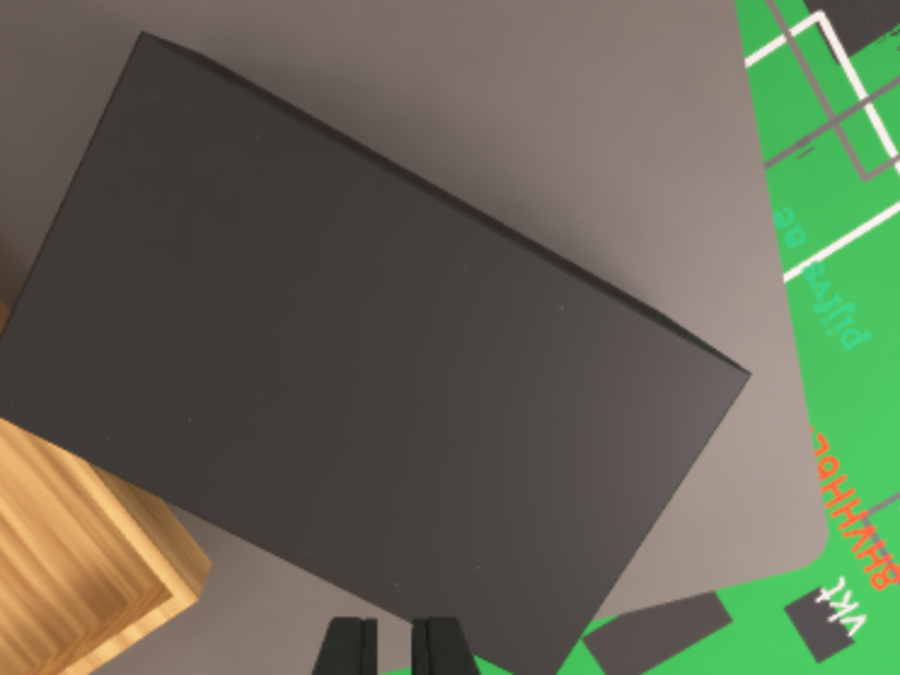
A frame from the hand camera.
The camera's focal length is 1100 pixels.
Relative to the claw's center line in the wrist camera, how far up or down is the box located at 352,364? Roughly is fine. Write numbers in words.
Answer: up by seven millimetres
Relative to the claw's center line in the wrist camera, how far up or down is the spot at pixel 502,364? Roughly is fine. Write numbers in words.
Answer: up by seven millimetres
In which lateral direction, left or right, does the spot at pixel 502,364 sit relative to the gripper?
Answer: right
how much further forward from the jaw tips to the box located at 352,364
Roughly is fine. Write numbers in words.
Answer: one hundred forty-one millimetres
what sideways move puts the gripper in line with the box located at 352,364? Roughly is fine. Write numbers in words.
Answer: left by nine millimetres
